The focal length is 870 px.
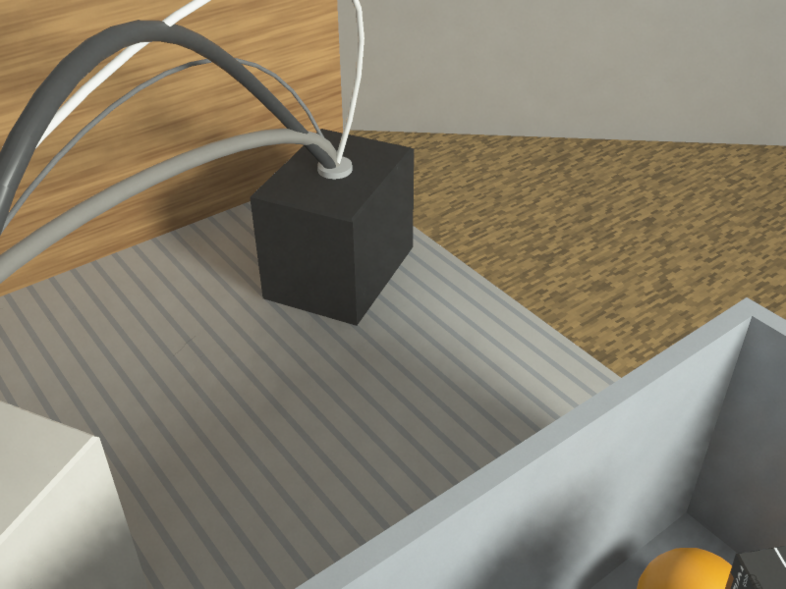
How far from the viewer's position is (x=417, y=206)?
252.3 cm

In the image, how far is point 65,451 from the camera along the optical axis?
1.380ft

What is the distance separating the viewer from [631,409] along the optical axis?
0.423 metres

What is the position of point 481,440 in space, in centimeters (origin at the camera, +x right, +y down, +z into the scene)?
(6.3, 10.3, 61.7)

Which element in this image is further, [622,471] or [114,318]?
[114,318]

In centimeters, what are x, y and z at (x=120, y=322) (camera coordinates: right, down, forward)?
(-22.4, 2.3, 71.7)

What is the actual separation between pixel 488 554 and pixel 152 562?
0.790 ft

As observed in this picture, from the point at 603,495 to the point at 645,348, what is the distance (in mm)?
1666

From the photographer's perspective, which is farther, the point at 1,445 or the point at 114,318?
the point at 114,318

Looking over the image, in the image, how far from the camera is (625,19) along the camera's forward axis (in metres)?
2.573

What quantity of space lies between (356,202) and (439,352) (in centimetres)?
13.5

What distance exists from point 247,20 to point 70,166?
19.5 cm

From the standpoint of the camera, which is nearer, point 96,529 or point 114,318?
point 96,529

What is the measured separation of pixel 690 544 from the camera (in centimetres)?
54.6

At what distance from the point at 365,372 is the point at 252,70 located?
11.93 inches

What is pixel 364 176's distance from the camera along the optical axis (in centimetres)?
69.2

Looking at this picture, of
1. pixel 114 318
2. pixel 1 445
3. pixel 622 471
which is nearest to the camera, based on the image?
pixel 1 445

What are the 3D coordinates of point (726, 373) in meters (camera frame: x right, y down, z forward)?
(0.183, 0.043, 0.480)

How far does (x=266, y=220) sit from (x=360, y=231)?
2.99 inches

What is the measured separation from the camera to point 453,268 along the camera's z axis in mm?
772

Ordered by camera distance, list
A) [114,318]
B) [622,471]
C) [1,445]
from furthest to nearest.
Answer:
[114,318], [622,471], [1,445]

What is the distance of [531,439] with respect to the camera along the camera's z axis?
394mm

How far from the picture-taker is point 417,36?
2.661 meters
